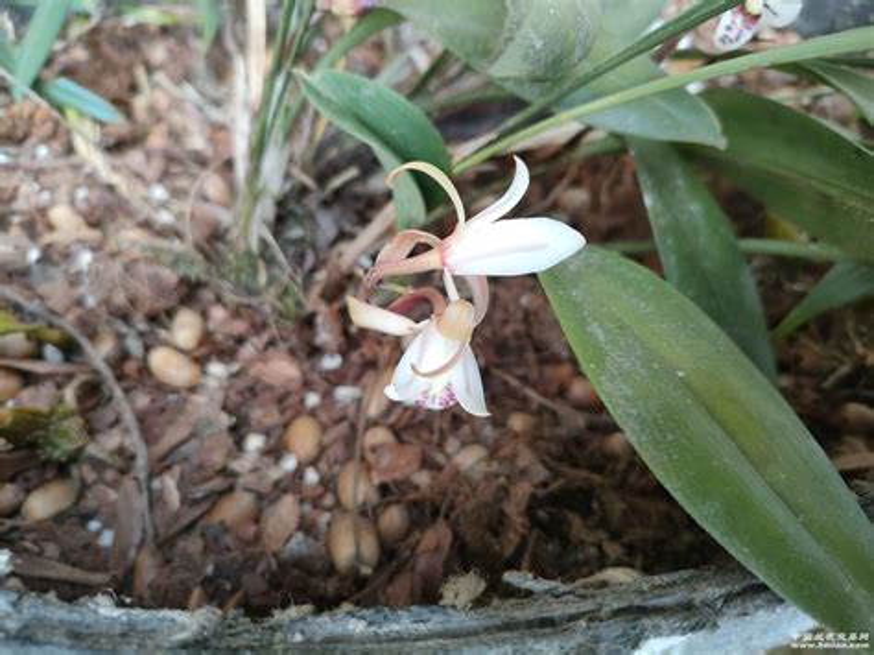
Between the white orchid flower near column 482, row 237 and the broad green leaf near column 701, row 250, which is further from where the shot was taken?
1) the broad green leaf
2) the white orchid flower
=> 1)
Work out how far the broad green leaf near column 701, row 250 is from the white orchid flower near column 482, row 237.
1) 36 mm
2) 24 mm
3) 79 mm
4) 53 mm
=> 3)
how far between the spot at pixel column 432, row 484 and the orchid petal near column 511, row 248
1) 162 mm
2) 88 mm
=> 2)
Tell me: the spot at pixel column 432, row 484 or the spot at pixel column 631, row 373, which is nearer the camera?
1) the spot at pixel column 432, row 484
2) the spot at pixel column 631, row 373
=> 2)
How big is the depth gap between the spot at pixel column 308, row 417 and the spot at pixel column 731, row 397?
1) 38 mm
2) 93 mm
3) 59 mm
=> 3)
